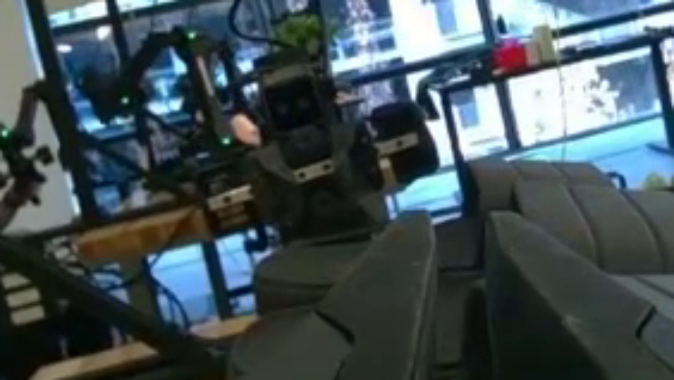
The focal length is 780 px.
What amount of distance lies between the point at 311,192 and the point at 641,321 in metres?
0.455

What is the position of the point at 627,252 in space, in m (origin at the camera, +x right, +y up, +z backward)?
(0.117, -0.025, -0.308)

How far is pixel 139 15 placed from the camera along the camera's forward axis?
3.904 meters

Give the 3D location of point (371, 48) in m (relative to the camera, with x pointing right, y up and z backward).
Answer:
(0.185, 0.739, -4.016)

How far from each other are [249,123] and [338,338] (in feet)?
1.801

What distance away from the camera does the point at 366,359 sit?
0.218ft

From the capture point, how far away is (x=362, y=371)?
6.4cm

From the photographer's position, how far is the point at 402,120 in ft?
2.078

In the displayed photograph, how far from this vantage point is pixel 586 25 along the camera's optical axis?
4.003m

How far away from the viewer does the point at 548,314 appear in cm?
7.8

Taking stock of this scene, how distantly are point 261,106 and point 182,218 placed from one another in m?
1.100

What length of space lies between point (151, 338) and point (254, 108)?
259mm

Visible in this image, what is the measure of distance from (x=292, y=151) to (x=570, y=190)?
0.784 ft

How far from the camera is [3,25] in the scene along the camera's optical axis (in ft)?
11.250

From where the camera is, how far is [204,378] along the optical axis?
72.8cm

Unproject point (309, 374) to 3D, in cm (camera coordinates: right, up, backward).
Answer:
(-0.2, -1.5, -6.4)

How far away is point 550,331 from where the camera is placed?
7.7 centimetres
